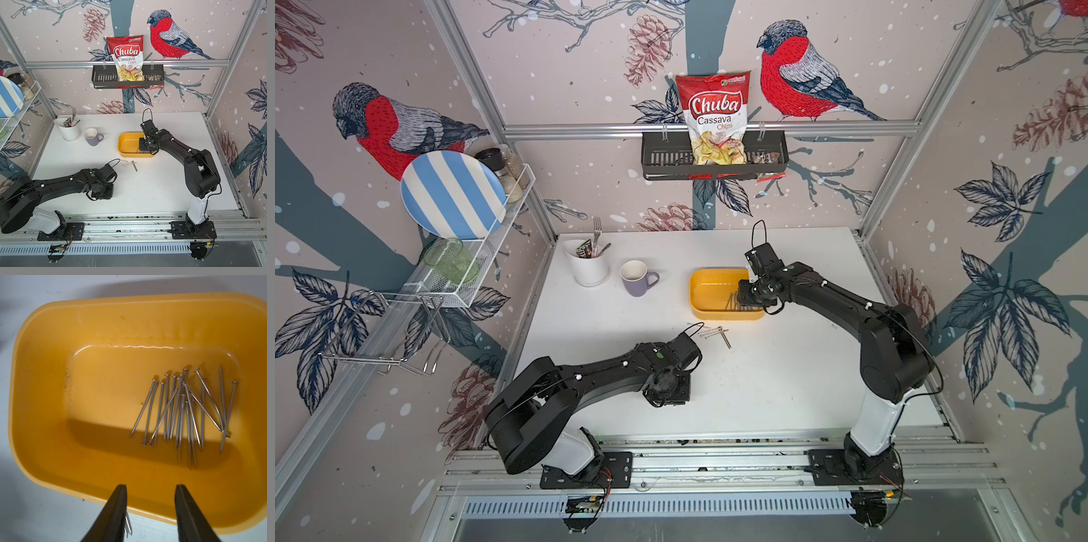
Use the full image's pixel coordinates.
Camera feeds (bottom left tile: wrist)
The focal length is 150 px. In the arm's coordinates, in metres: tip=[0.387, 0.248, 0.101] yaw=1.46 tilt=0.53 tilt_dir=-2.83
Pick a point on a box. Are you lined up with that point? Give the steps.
Box: pixel (40, 413)
Spot straight below the gripper: (167, 453)
Offset right in the image ≈ -0.144 m
Offset up in the image ≈ 0.042 m
Image right, in the arm's axes = (cos(yaw), sin(yaw)) = (cos(1.46), sin(1.46)) = (0.111, 0.994)
Image up, in the arm's axes = (-sin(yaw), cos(yaw)) = (-0.994, 0.111)
Move = offset right × image right + offset up × image up = -0.144 × (0.111, 0.994) + 0.042 × (-0.994, 0.111) = (-0.058, -0.138) m
Target = tip + move = (0.387, 0.248) + (-0.058, -0.138) = (0.329, 0.110) m
Length of the move = √((-0.058)² + (-0.138)²) = 0.150 m
Lined up (within 0.02 m)? 0.150 ≥ 0.02, so no
